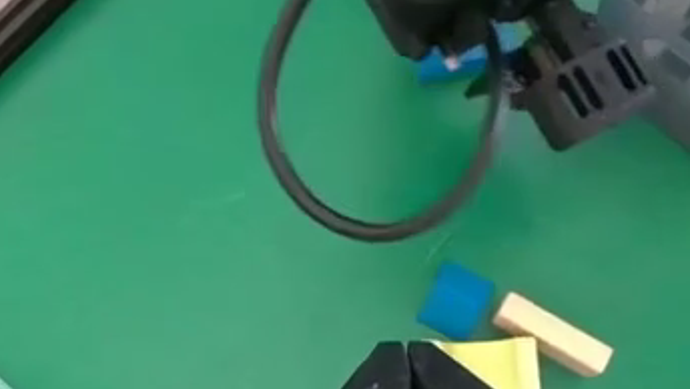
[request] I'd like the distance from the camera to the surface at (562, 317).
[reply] About 367 millimetres from the camera.
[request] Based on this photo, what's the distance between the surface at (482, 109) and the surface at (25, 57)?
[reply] ~303 millimetres
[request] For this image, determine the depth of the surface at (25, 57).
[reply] Estimated at 443 millimetres.
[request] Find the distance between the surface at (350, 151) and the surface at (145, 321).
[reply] Just about 160 millimetres.
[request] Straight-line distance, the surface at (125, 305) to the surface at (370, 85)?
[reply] 203 millimetres
